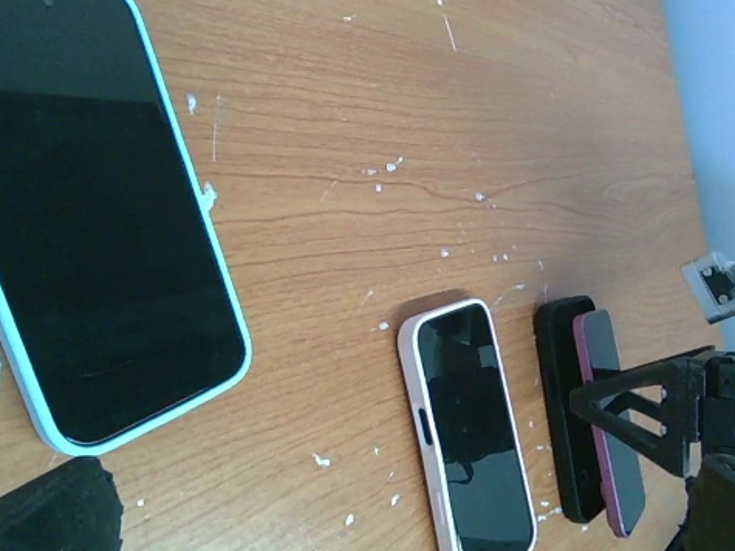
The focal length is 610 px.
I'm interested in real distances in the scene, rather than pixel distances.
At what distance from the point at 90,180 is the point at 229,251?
0.205ft

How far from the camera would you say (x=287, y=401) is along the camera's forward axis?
0.838 feet

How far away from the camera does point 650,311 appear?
56.6 cm

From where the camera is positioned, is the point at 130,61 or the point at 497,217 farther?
the point at 497,217

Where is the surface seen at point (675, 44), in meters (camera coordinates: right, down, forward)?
(0.400, -0.301, 0.763)

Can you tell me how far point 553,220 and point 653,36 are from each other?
39.2 cm

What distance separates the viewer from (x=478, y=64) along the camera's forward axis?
1.313 ft

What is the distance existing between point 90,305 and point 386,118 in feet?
0.622

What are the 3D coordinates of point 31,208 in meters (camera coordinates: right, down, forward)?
(-0.100, -0.020, 0.184)

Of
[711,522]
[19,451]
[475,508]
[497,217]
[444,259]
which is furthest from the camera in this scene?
[497,217]

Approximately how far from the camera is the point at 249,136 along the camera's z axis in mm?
259

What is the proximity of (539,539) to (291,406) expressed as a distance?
0.217 metres

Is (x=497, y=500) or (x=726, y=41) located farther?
(x=726, y=41)

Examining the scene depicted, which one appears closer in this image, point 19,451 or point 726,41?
point 19,451

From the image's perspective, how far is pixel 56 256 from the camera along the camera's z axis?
187mm

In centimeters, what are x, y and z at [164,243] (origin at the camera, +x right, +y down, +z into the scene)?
(-7.0, -1.1, 21.2)

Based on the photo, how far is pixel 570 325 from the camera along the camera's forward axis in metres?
0.400

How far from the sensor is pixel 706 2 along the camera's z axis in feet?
2.411

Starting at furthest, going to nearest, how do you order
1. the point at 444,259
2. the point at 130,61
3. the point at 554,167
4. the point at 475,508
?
the point at 554,167
the point at 444,259
the point at 475,508
the point at 130,61

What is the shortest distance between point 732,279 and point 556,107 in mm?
198

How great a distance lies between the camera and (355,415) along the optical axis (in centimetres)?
28.2

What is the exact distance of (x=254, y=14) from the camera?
0.270m

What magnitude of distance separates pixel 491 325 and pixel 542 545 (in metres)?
0.151
